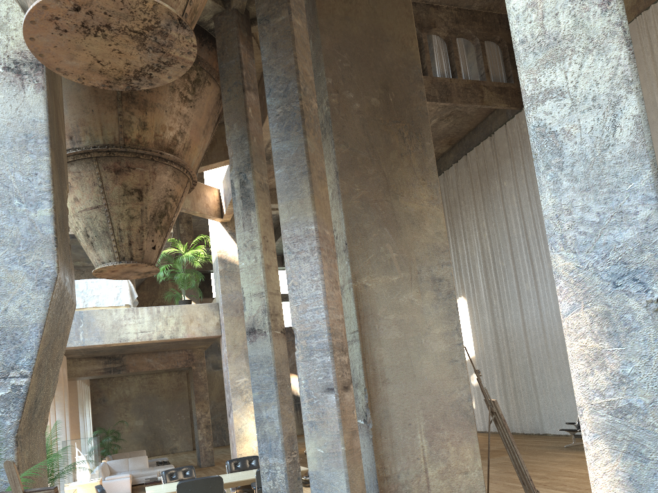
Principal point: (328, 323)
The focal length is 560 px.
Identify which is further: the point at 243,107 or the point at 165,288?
the point at 165,288

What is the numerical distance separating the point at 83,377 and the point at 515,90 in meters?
15.2

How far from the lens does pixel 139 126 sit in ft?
21.7

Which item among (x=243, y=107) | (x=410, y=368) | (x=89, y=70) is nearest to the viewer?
(x=89, y=70)

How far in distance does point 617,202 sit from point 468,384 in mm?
3932

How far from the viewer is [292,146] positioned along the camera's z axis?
14.8 feet

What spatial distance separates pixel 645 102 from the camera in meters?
11.6

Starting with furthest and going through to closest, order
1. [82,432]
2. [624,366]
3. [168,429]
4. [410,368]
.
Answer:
[168,429], [82,432], [410,368], [624,366]

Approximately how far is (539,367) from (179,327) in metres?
9.42

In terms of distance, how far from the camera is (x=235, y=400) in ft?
37.7

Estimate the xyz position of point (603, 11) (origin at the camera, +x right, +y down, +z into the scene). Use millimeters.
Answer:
(832, -945, 1714)

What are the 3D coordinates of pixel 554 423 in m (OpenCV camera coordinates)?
(5.89, 2.63, 14.73)

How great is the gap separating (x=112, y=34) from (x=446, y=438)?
414cm

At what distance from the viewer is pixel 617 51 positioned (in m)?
1.69

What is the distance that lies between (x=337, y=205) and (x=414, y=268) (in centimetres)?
95

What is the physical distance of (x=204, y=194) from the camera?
11.5 metres

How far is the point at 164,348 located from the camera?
17667mm

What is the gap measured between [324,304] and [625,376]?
282 cm

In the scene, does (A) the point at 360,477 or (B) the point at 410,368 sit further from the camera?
(B) the point at 410,368

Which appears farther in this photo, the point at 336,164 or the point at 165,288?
the point at 165,288

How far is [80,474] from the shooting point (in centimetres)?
4163

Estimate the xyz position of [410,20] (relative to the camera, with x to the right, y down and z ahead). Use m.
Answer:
(0.86, -3.18, 5.93)

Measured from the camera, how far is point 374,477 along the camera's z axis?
5.04 meters
